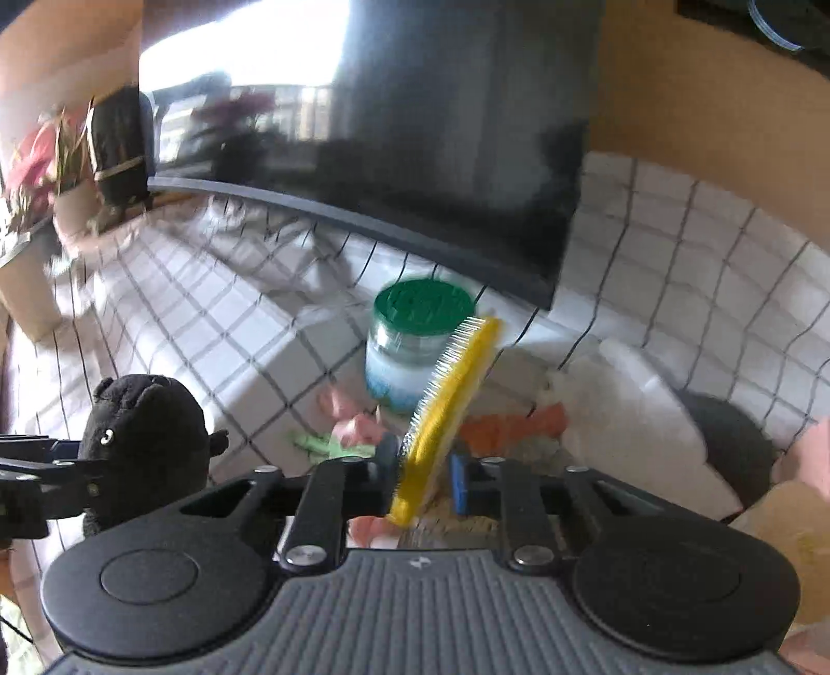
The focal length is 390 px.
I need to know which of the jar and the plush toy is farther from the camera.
Comparing the plush toy and the jar, the more distant object is the jar.
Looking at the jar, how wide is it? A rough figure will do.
The real width of the jar is roughly 5 centimetres.
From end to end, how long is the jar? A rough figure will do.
The actual length of the jar is close to 8 centimetres.
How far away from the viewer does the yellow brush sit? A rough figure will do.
The image puts the yellow brush at a depth of 12 centimetres.
